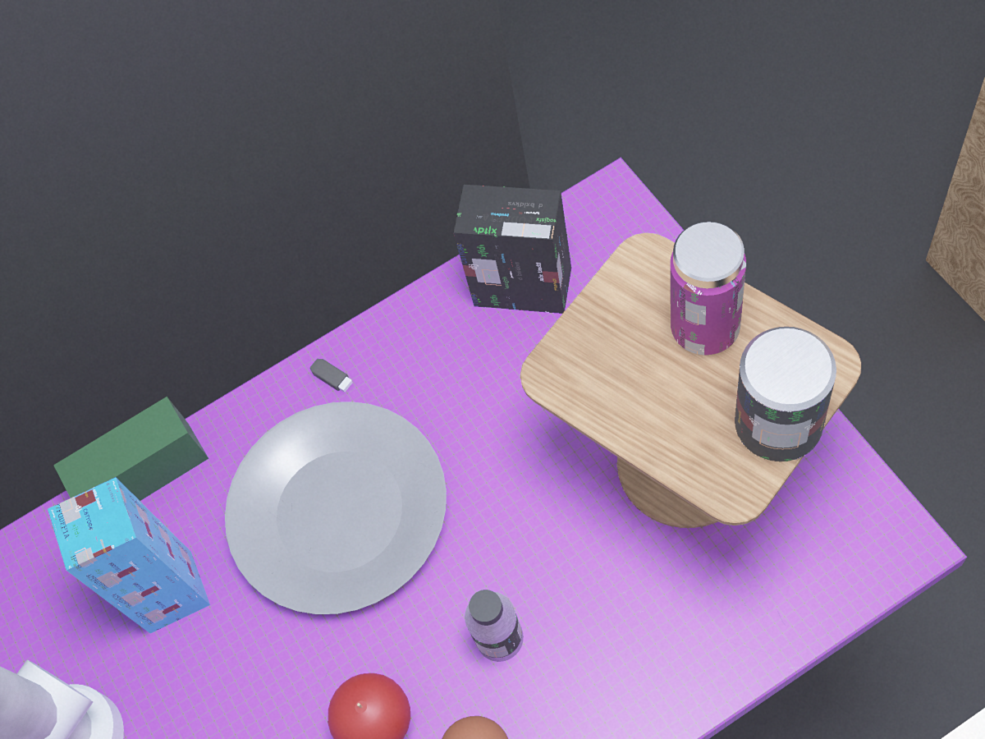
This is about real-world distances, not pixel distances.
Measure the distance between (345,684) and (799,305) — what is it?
1403 millimetres

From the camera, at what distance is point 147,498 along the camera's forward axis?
1400 millimetres

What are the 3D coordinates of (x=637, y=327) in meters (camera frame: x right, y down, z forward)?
(0.130, -0.038, 1.173)

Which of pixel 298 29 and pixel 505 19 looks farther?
pixel 505 19

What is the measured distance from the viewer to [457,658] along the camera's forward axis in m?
1.279

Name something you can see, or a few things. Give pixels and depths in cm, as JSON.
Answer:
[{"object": "block", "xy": [136, 454], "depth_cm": 134.7}, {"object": "box", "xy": [514, 247], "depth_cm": 132.7}]

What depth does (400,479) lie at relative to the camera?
1366mm

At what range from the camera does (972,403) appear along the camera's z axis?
7.358ft

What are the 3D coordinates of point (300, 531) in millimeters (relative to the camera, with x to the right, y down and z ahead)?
(-200, 168, 1356)

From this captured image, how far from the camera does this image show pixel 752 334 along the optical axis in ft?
3.791

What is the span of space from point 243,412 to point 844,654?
1131mm

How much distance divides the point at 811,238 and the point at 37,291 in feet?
4.687

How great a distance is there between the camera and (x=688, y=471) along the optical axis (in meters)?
1.105

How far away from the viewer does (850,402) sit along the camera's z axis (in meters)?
2.272

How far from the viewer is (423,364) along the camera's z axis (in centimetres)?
143.1

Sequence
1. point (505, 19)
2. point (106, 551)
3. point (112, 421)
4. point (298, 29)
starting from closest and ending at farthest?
point (106, 551) → point (298, 29) → point (112, 421) → point (505, 19)

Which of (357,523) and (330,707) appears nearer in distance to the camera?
(330,707)

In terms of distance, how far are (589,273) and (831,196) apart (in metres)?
1.159
